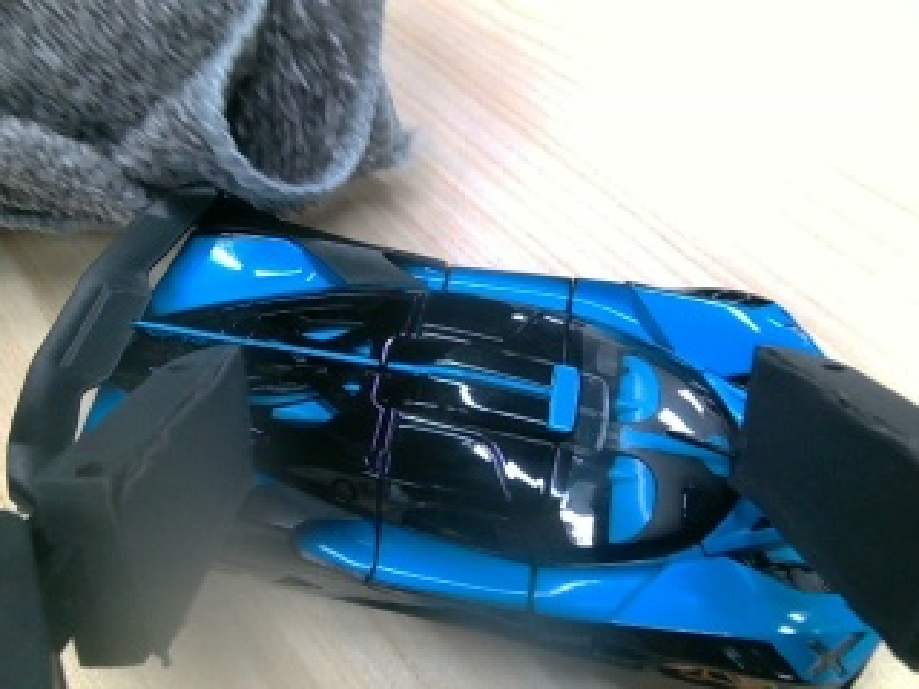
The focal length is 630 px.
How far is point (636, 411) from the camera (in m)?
0.103
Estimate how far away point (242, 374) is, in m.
0.083
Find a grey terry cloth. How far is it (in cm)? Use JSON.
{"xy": [124, 99], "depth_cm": 12.6}
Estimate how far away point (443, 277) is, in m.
0.117
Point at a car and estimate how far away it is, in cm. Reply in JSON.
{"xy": [495, 409], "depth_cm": 9.7}
